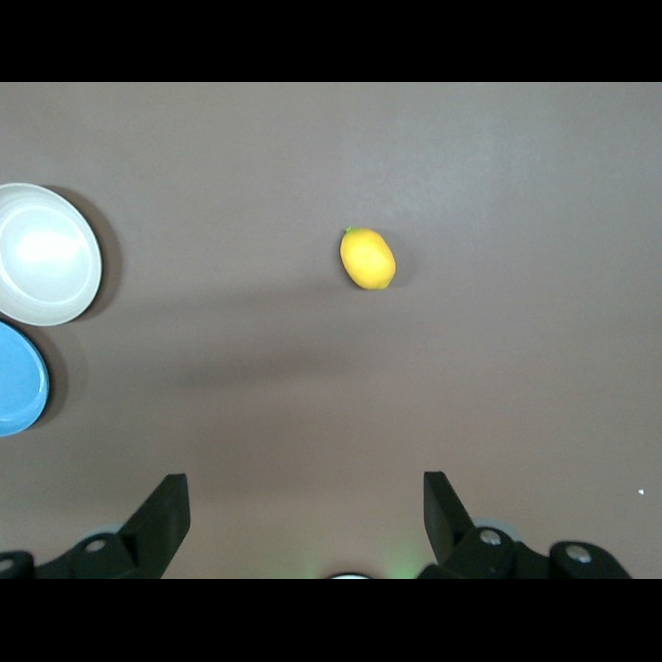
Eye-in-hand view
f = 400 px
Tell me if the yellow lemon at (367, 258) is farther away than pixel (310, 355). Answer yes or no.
no

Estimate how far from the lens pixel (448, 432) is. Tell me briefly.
Pixel (448, 432) sits about 61.1 centimetres away.

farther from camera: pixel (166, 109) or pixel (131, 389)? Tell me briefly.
It's pixel (131, 389).

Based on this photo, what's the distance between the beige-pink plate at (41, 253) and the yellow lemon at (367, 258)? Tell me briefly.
46.9 centimetres or so.

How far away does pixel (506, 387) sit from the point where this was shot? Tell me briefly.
Approximately 59.0 centimetres.

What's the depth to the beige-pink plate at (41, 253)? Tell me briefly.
About 57.3 centimetres.

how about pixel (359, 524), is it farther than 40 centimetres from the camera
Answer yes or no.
yes

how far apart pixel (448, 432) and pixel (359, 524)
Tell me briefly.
Roughly 21.6 centimetres.

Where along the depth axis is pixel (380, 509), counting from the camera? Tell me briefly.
64.8 centimetres from the camera.

